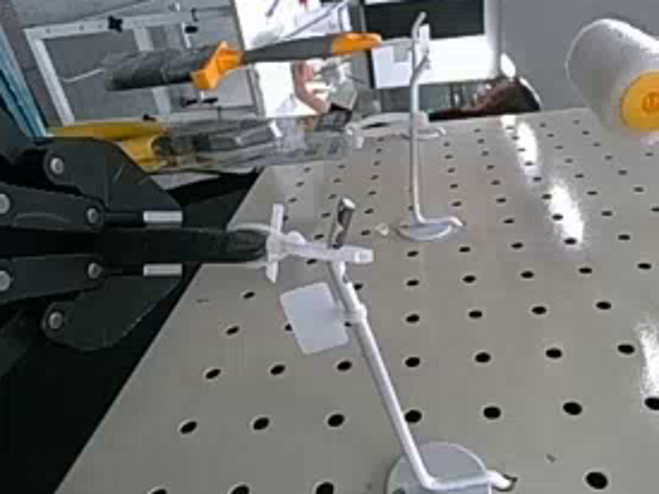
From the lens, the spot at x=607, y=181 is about 32.4 centimeters away.
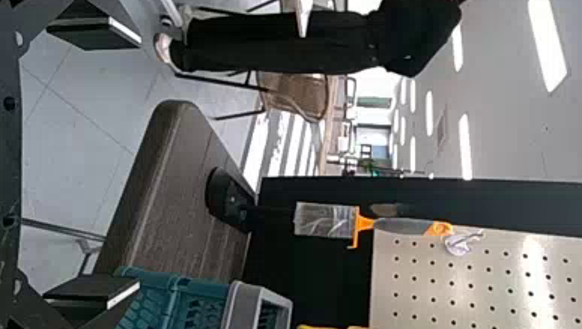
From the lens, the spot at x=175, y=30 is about 163.6 centimeters away.
